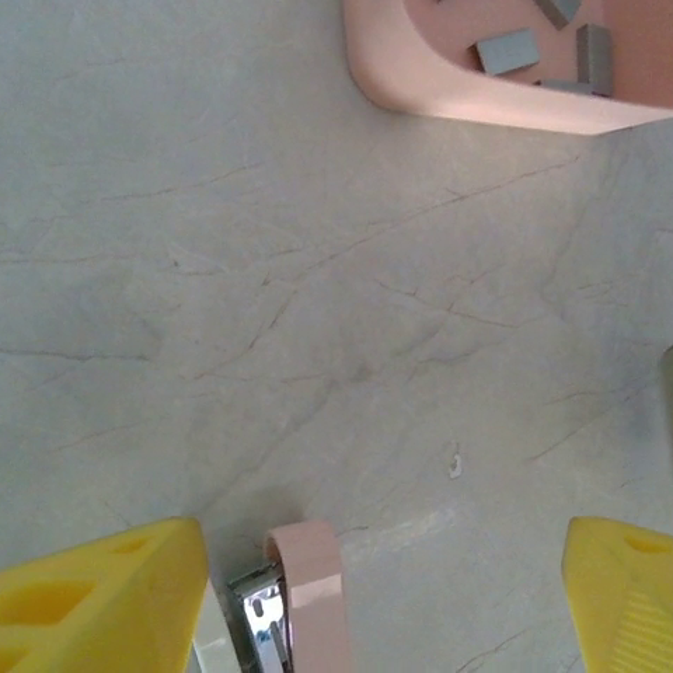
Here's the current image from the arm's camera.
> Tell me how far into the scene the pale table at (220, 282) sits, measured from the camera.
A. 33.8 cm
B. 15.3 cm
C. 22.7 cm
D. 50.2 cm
B.
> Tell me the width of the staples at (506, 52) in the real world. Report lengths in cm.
1.2 cm.
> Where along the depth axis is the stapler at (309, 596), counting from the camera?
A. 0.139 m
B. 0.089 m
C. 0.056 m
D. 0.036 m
A.
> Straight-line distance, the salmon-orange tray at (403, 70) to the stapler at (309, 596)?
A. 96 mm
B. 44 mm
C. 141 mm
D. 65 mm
C.
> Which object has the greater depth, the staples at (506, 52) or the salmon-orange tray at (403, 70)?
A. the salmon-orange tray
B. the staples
B.
